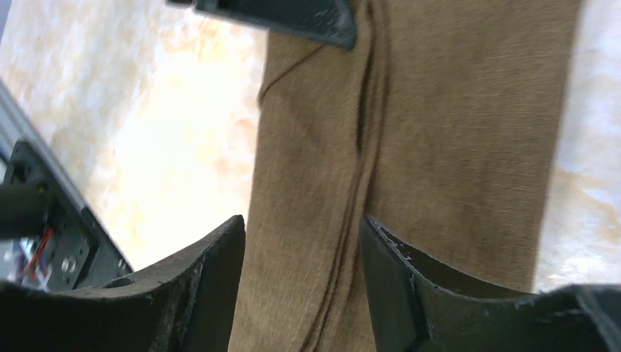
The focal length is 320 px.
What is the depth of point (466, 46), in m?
0.16
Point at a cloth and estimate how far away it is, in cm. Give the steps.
Pixel: (408, 125)
Edge pixels: (256, 158), (545, 192)
Size in pixels = √((545 - 256)² + (192 - 158)²) = 291 px
Physical size ≈ 15.3 cm
Depth = focal length · physical size / size in pixels = 320 · 15.3 / 291 = 16.8 cm
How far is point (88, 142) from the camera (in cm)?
32.7
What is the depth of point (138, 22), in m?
0.29
